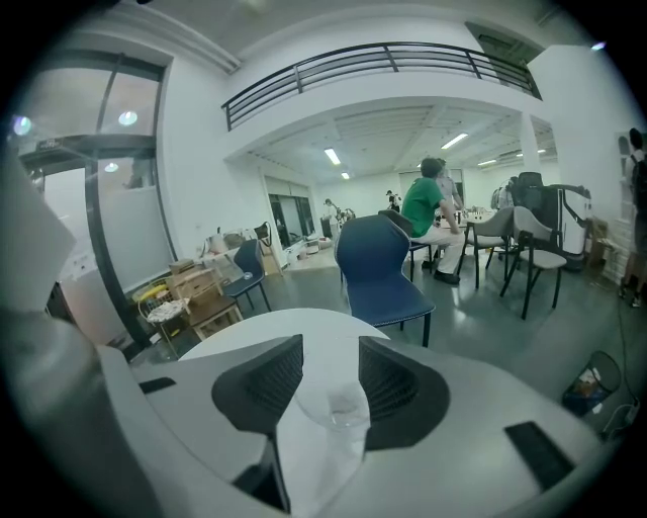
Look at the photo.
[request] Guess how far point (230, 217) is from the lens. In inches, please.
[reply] Point (230, 217) sits about 101 in away.
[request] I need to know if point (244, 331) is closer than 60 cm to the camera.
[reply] yes
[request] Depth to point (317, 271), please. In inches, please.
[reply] Looks like 111 in.
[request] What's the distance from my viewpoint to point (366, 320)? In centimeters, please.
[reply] Its depth is about 65 cm.
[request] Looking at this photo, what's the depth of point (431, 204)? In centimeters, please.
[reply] The depth is 126 cm.
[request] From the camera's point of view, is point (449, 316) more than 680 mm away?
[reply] yes
